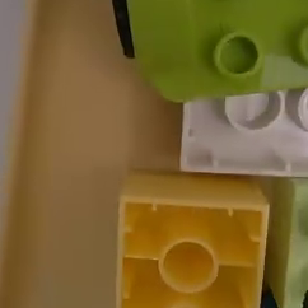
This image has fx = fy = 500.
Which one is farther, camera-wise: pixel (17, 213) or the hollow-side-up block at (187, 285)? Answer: pixel (17, 213)
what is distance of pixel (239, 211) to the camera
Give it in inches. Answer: about 4.8 inches
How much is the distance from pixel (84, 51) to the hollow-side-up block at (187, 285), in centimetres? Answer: about 6.6 centimetres
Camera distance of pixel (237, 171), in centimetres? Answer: about 12.5 centimetres
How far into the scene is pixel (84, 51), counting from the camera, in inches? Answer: about 5.3 inches
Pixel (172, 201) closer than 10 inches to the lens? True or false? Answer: true
